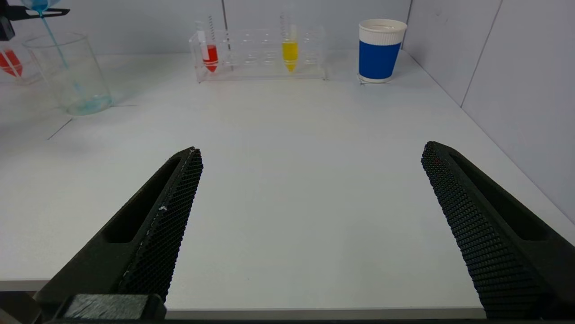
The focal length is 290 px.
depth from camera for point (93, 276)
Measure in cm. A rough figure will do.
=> The camera is separated from point (93, 276) by 7 centimeters.
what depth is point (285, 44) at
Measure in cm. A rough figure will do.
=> The camera sees point (285, 44) at a depth of 51 centimeters.
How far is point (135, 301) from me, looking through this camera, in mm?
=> Point (135, 301) appears at a camera distance of 61 millimeters.
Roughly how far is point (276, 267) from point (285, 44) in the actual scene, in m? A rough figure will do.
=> Point (276, 267) and point (285, 44) sit about 0.40 meters from each other.
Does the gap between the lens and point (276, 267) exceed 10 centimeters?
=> Yes.
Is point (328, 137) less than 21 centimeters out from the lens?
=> No.
